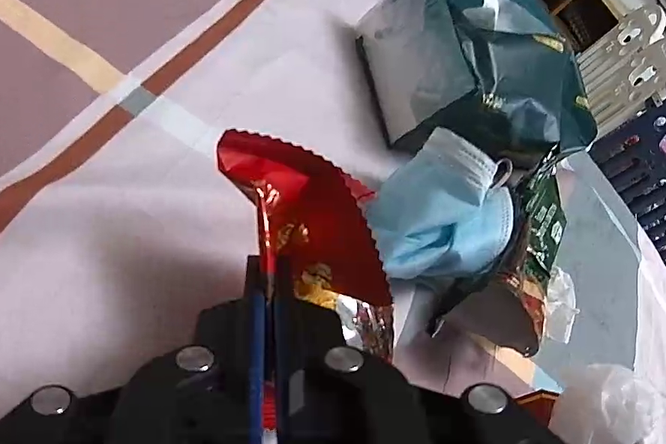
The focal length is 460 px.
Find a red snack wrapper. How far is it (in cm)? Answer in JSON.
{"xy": [310, 218], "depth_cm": 12.2}
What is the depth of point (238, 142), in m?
0.117
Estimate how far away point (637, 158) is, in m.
1.173
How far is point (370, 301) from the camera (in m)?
0.119
